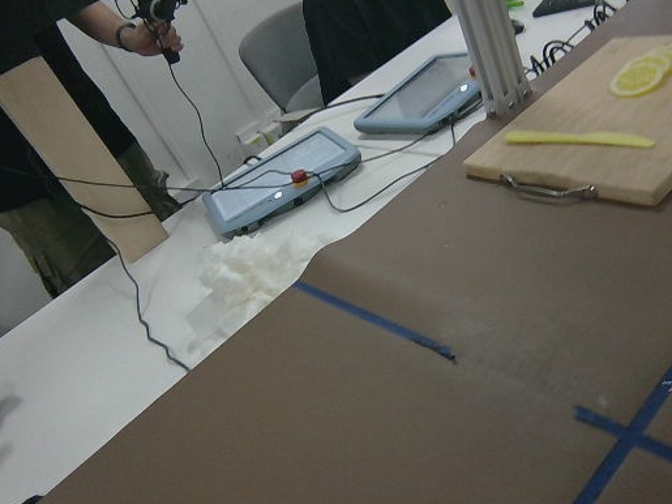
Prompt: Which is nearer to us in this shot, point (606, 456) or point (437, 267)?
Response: point (606, 456)

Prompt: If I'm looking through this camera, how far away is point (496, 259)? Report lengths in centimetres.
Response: 57.3 centimetres

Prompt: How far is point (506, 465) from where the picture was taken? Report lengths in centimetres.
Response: 39.9 centimetres

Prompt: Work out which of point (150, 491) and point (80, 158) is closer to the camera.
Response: point (150, 491)

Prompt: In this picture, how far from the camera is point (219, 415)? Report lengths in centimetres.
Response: 56.3 centimetres

